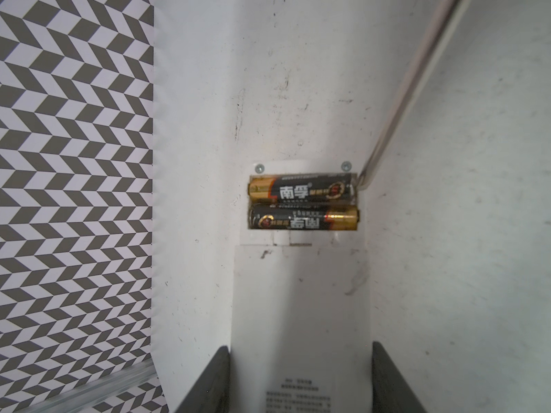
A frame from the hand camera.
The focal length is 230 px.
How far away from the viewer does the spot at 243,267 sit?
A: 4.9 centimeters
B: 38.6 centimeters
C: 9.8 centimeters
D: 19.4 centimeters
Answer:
C
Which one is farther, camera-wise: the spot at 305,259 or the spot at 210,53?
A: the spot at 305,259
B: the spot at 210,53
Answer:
B
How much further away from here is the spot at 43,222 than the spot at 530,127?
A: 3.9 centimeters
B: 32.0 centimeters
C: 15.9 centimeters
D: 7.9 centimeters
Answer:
B
